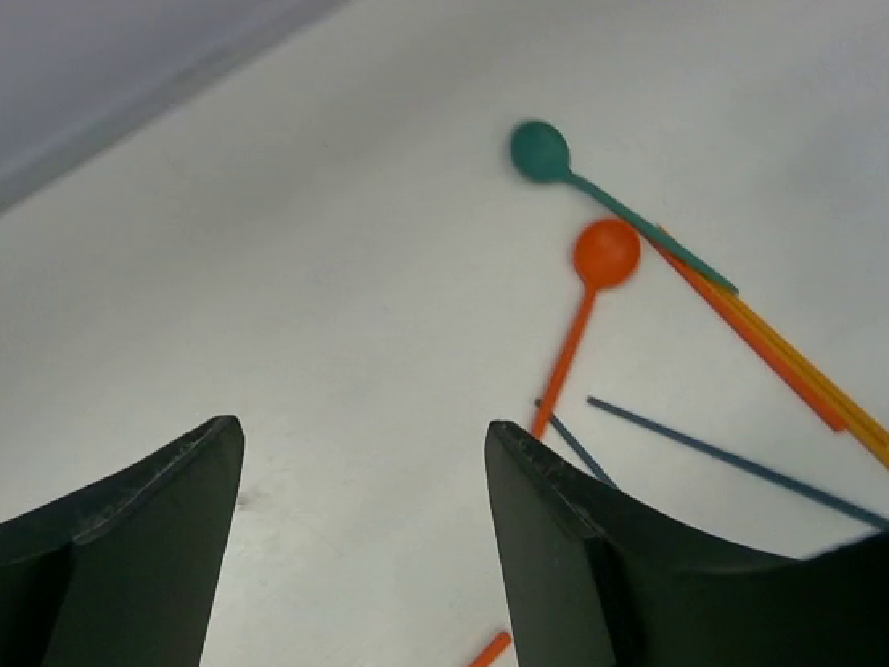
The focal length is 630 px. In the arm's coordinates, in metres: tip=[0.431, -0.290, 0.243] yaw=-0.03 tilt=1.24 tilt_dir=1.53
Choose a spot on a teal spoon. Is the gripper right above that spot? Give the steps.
Teal spoon: at (539, 150)
Where the gripper would land: (370, 526)
Error right in the picture ≈ 0.108 m
Error up in the picture ≈ 0.235 m
Picture right, in the arm's axes = (cos(yaw), sin(yaw)) = (cos(-0.03), sin(-0.03)) = (1.000, -0.030)
Picture up, in the arm's axes = (-sin(yaw), cos(yaw)) = (0.030, 1.000)
Move = error right × picture right + error up × picture up = 0.108 × (1.000, -0.030) + 0.235 × (0.030, 1.000) = (0.115, 0.232) m
Target = tip + move = (0.431, -0.290) + (0.115, 0.232) = (0.546, -0.058) m
Distance to move = √(0.115² + 0.232²) = 0.259 m
Lined up (within 0.02 m)? 0.259 ≥ 0.02, so no
